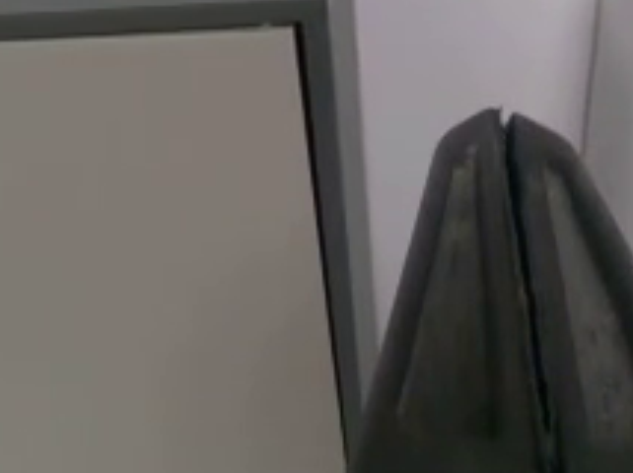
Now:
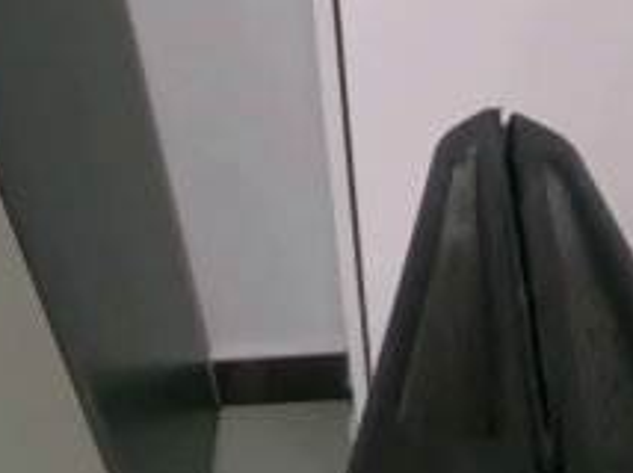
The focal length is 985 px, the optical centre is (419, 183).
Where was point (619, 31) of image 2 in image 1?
out of view
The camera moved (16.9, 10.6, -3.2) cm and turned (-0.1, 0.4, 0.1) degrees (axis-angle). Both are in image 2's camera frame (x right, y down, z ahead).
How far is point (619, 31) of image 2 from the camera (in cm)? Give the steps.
In image 1: out of view, so can't triangulate
Depth ≈ 45.1 cm
